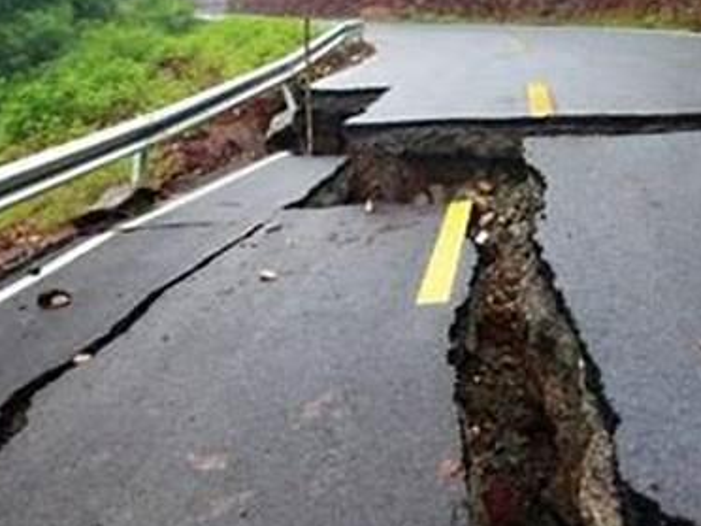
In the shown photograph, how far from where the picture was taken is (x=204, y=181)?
7.00 m

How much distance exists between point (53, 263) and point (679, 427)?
12.8 feet

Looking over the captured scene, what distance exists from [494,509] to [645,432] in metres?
0.48

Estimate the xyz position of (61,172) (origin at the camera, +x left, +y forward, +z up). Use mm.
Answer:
(1800, 5809, 555)

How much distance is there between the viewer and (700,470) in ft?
7.10

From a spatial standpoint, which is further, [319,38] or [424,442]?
[319,38]

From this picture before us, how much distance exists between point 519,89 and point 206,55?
9217 millimetres

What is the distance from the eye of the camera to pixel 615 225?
4.03 metres

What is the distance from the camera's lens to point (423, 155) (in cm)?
587

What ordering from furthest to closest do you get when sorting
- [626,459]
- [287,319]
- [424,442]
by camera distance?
[287,319]
[424,442]
[626,459]

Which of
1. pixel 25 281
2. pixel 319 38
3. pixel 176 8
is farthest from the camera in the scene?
pixel 176 8

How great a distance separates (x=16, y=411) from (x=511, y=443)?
6.03 feet

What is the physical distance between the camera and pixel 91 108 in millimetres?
11209

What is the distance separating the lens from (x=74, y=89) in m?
12.3

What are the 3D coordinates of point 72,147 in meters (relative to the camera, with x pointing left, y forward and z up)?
(1.75, 5.90, 0.72)

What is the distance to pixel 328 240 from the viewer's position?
4.90 meters

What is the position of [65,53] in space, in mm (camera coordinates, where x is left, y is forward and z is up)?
(7334, 24231, 5364)

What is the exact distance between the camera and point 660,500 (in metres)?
2.06

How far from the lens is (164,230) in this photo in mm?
5556

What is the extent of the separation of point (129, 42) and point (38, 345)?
16494 mm

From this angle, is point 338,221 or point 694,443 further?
point 338,221

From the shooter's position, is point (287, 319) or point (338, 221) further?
point (338, 221)

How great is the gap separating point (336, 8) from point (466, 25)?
16202mm
